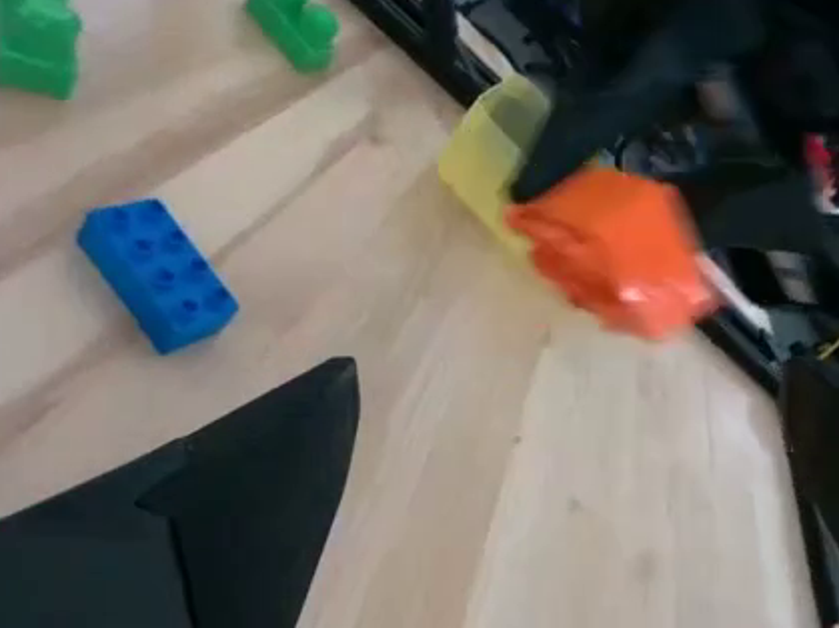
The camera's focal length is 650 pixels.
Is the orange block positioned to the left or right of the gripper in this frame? right
